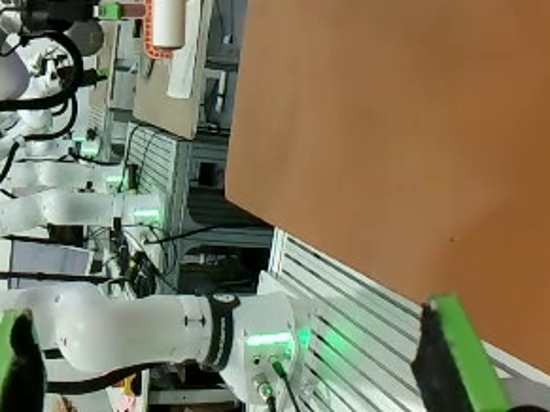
What distance separates pixel [511, 286] from the camera? In cm, please. Roughly 58.3cm.
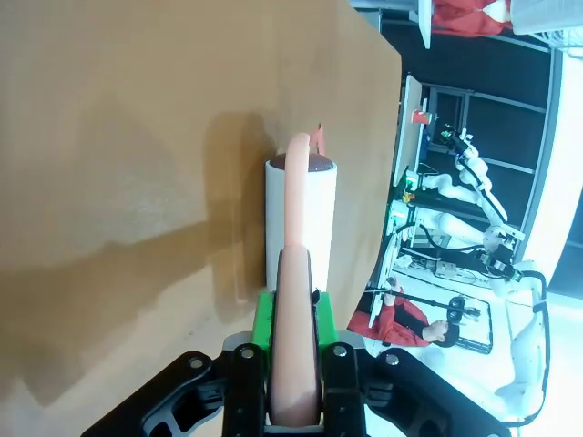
What distance separates the table @ [119, 137] from the camera? In cm, please. Roughly 10.3cm.
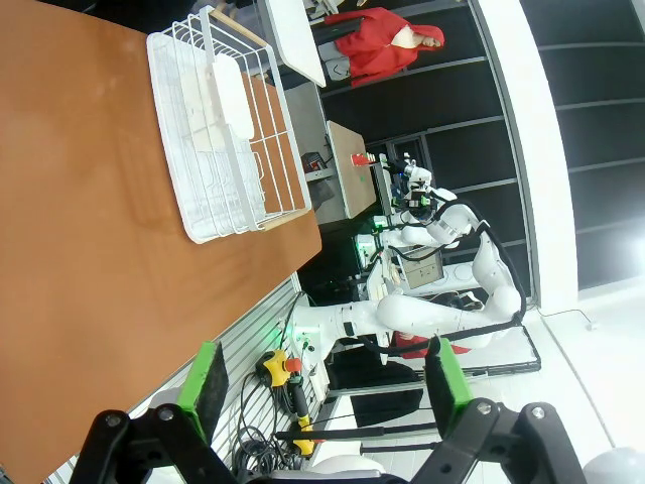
What distance separates pixel [276, 177] from the camera? In cm, please. Roughly 103.5cm.
